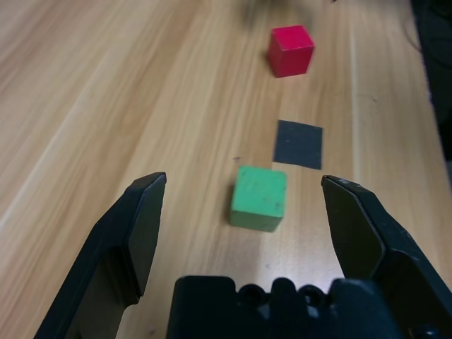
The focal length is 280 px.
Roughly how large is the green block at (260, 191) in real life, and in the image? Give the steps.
Physical size ≈ 4.8 cm
Edges: (254, 229), (264, 169)
Apparent size = sqrt((264 - 254)^2 + (229 - 169)^2) = 61 px
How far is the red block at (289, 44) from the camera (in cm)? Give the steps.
Physical size ≈ 4.8 cm
Edges: (287, 27), (294, 74)
Apparent size = sqrt((294 - 287)^2 + (74 - 27)^2) = 48 px
Distance from the camera = focal length * physical size / apparent size = 280 * 4.8 / 48 = 28.0 cm
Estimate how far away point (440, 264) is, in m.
0.219
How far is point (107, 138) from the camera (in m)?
0.263
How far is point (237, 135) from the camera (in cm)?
26.9
